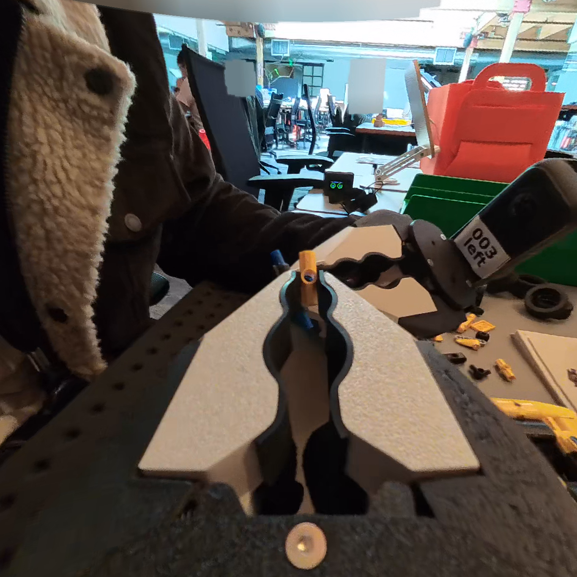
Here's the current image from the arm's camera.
Can you measure point <63, 240> to point <283, 428> (centimeters)? Digits only.
Answer: 21.5
In terms of distance to the camera, which is greater: point <232, 448> or point <310, 395>?
Answer: point <310, 395>
Give the depth of point <283, 428> relative to the camera. I need it in centimeters. Digits only.
Answer: 7.5
Which is farther from the spot the photo was taken from, point <149, 350> or point <460, 84>?
Answer: point <460, 84>
Is it the case that point <573, 88> lies farther from the camera than point <63, 240>? True or false?
Answer: true
